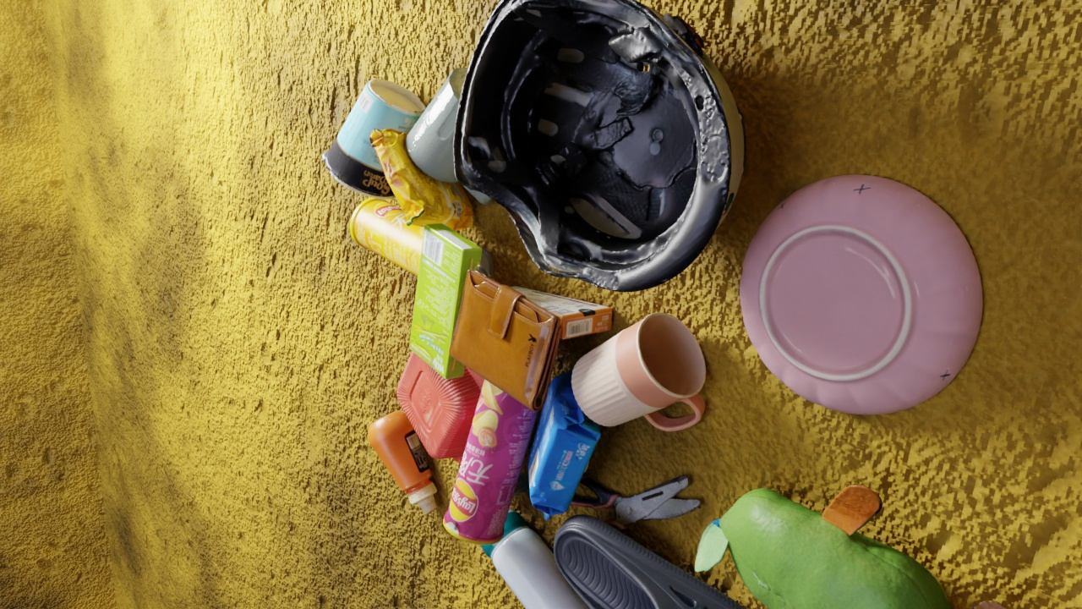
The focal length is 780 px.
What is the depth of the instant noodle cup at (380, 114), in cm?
97.9
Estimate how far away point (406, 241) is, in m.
0.942
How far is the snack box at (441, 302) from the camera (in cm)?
86.9
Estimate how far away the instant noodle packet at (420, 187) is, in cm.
91.4
